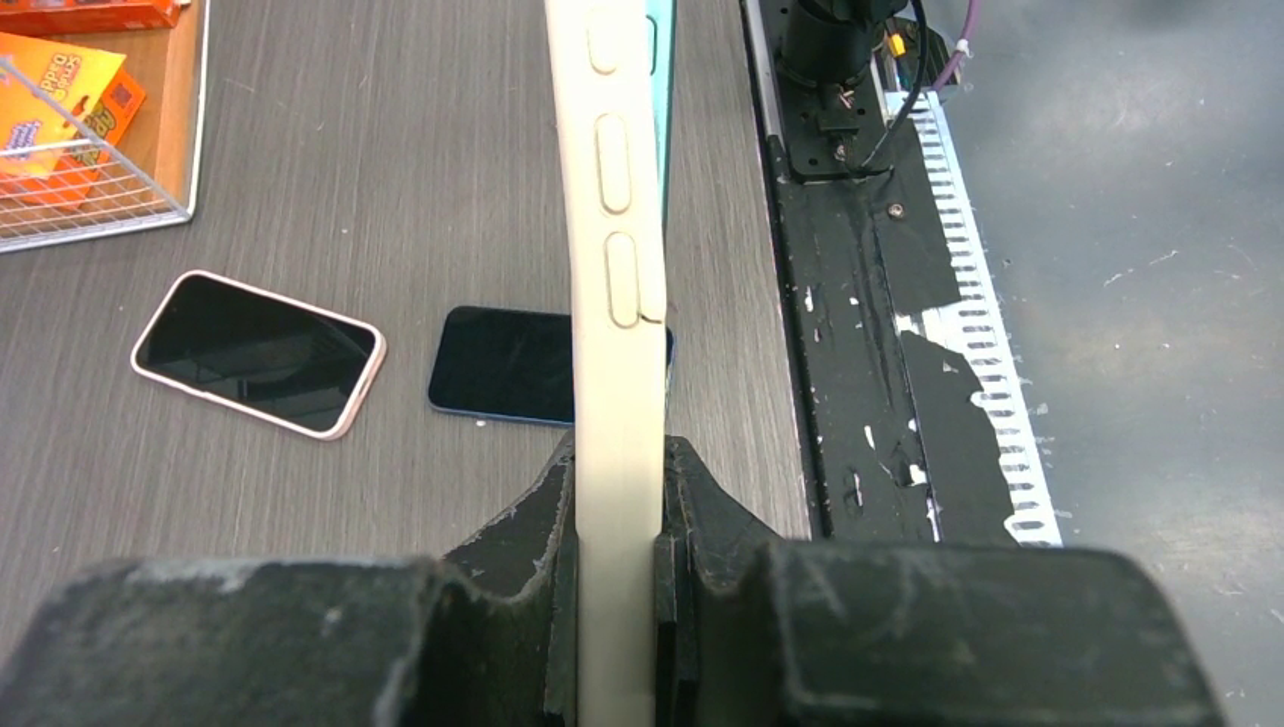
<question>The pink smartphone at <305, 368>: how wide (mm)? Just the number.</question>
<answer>77</answer>
